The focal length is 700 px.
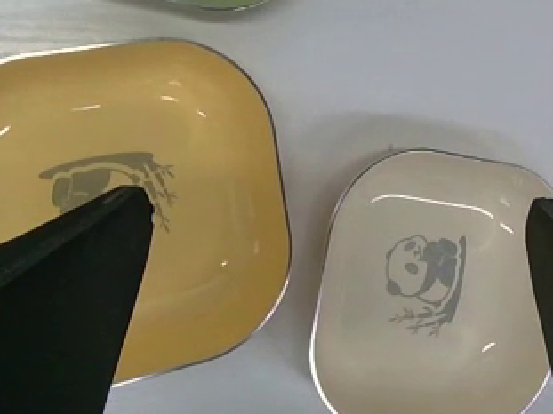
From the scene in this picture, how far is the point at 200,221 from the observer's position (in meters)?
0.345

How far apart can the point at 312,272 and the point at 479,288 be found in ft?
0.331

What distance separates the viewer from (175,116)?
335 mm

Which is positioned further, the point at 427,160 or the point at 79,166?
the point at 427,160

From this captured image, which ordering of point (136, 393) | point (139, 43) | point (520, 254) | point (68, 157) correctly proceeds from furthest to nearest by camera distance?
point (520, 254) → point (136, 393) → point (68, 157) → point (139, 43)

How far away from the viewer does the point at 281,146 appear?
35.4 centimetres

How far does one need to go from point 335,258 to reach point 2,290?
27.8 cm

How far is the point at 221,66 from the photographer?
0.309 m

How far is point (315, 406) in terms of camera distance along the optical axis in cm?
37.8

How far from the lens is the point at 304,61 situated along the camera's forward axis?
1.153 ft

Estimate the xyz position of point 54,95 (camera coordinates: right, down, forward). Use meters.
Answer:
(-0.097, -0.050, 0.316)

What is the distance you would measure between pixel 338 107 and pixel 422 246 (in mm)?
90

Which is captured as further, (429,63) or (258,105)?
(429,63)

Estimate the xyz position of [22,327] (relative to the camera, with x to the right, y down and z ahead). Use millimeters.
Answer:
(-35, 16, 104)

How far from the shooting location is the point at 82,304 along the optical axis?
12.4 cm

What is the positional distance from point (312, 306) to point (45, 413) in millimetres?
263

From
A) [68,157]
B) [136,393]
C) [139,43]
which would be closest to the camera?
[139,43]

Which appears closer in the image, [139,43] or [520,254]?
[139,43]

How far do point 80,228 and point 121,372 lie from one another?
207 millimetres

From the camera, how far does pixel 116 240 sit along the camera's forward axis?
0.138 meters

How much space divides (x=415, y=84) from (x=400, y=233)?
81 mm

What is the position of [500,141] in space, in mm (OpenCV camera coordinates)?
(128, -37, 388)

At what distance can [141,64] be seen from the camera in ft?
1.029
